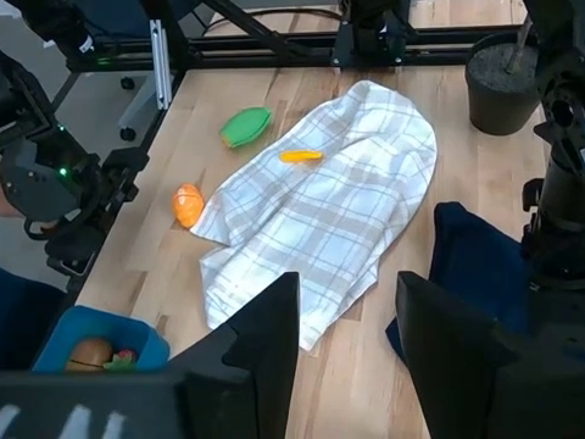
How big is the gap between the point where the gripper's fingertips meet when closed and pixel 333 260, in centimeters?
38.6

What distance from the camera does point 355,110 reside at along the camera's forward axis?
59.7 cm

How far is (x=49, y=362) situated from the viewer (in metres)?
0.480

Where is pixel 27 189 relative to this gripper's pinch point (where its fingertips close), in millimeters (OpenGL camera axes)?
(-264, 46, -273)

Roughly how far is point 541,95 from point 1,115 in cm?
45.5

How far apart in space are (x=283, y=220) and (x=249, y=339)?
0.481 m

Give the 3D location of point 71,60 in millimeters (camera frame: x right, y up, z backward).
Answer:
(-469, 338, -863)

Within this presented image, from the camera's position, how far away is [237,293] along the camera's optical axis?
0.503 m

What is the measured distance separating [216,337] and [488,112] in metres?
0.564

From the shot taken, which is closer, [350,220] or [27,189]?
[27,189]

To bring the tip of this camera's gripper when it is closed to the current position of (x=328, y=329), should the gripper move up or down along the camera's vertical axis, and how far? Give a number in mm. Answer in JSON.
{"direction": "down", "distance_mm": 115}

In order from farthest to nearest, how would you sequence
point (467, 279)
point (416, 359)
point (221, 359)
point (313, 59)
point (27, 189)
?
point (313, 59)
point (467, 279)
point (27, 189)
point (416, 359)
point (221, 359)

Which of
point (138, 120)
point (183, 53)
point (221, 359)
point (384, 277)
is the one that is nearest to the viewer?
point (221, 359)

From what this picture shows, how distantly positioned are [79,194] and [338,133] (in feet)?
1.208

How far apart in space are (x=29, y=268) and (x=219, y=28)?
5.009 ft

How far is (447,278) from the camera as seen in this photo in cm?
44.3

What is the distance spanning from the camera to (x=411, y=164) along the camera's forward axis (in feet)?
1.779

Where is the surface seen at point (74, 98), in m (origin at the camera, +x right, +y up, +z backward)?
(-1.273, 0.712, -2.382)

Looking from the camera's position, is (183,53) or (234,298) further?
(183,53)

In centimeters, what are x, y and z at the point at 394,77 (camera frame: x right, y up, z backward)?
(17.5, 24.3, -66.9)

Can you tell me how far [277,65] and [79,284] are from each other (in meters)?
0.499

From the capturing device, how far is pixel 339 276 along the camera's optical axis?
0.475m

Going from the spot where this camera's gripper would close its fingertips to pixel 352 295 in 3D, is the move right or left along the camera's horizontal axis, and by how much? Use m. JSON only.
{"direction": "right", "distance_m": 0.057}

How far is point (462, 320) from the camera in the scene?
0.239ft

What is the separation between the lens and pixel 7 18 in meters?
3.086

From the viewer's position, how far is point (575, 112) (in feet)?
0.792

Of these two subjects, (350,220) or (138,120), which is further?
(138,120)
